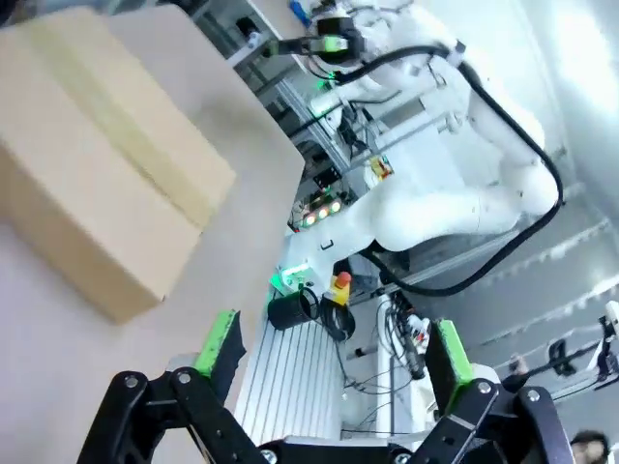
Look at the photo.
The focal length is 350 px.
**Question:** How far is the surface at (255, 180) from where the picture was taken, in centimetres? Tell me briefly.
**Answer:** In this image, the depth of the surface at (255, 180) is roughly 74.9 centimetres.

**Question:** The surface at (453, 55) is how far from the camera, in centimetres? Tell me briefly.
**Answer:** In camera coordinates, the surface at (453, 55) has a depth of 56.8 centimetres.

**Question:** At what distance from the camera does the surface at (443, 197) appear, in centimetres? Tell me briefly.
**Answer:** The surface at (443, 197) lies at roughly 73.8 centimetres from the camera.

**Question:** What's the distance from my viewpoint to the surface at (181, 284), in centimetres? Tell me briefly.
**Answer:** The camera is separated from the surface at (181, 284) by 46.5 centimetres.

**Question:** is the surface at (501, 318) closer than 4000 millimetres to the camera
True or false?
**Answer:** True

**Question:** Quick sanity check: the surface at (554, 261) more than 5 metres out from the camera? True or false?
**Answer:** False

